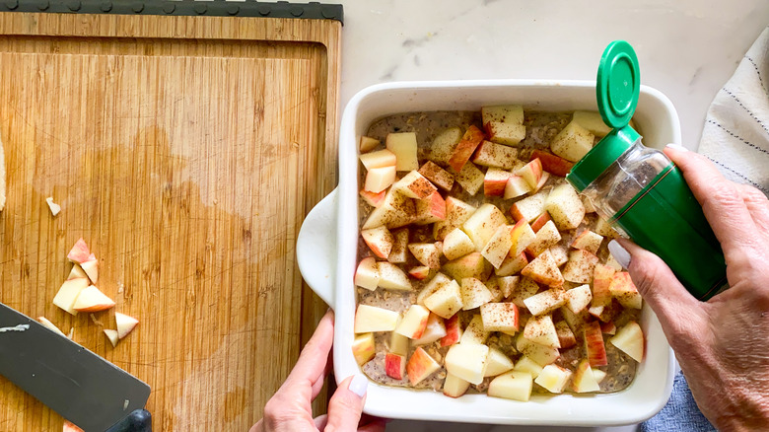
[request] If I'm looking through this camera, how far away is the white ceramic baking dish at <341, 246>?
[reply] Roughly 55.7 cm.
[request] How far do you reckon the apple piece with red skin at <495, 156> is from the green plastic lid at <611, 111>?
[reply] Roughly 11.8 cm.
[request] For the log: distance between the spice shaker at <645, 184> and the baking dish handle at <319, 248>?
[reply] Roughly 21.2 cm.
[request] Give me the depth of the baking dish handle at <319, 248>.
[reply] Roughly 57.8 cm.
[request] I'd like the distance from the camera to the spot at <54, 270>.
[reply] Roughly 62.7 cm.
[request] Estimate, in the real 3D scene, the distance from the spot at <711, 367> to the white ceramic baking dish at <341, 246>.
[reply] Roughly 23.1 cm.
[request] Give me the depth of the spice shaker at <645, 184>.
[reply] Roughly 49.6 cm.
